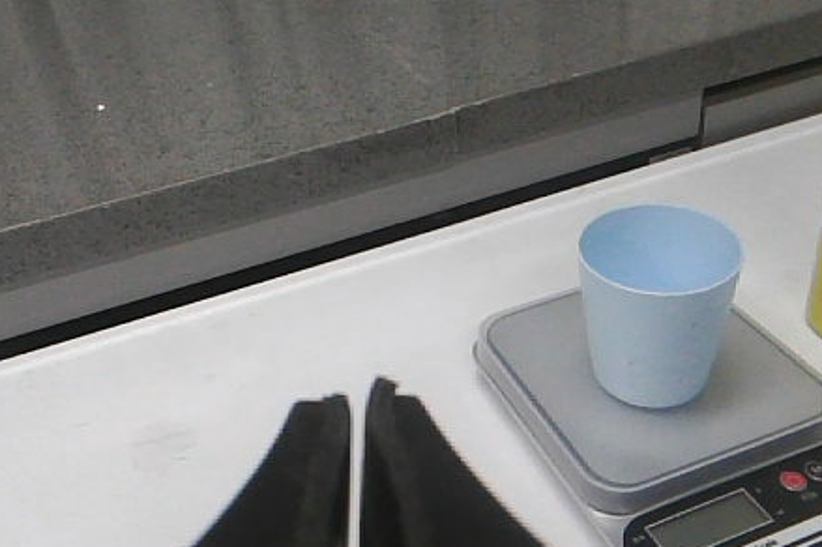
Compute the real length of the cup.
0.101 m

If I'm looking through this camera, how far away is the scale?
0.435 m

